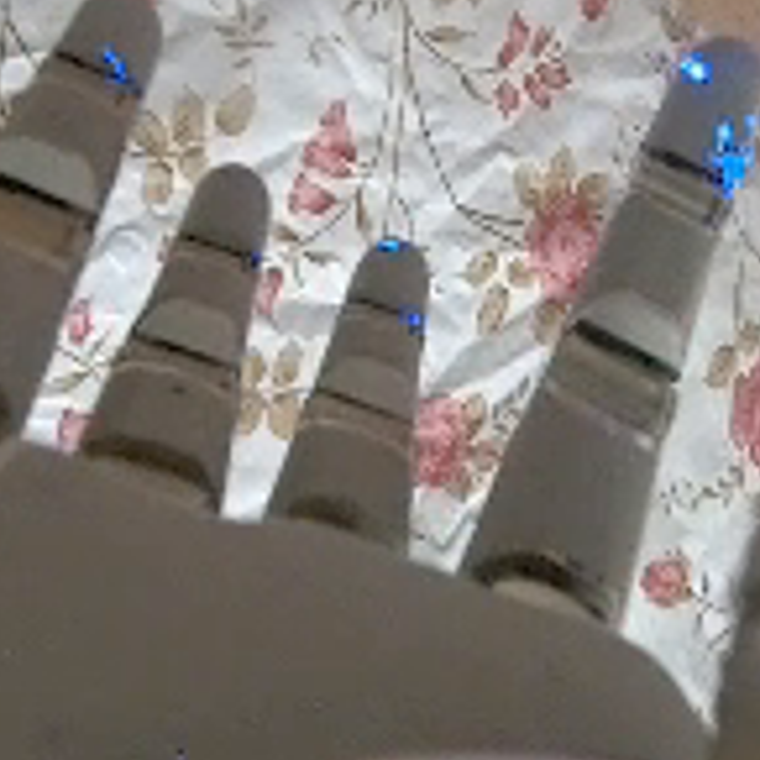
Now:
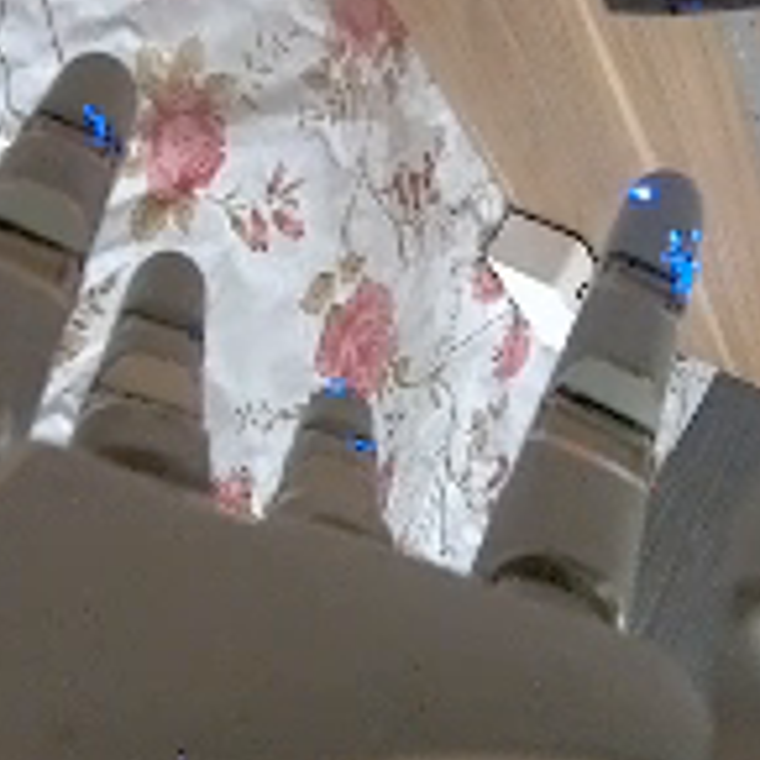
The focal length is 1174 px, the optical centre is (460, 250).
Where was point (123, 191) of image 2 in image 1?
[521, 300]
